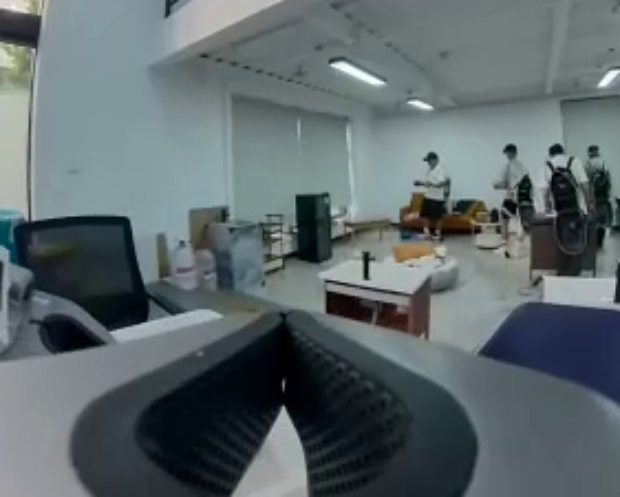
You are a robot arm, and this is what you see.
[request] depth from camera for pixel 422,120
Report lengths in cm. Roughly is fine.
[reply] Close to 560 cm.
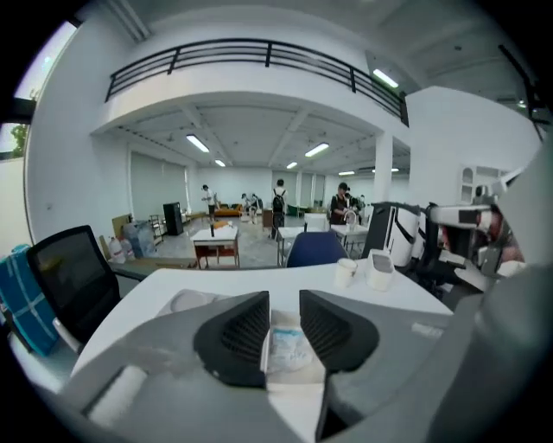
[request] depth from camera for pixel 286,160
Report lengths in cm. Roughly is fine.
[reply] Close to 461 cm.
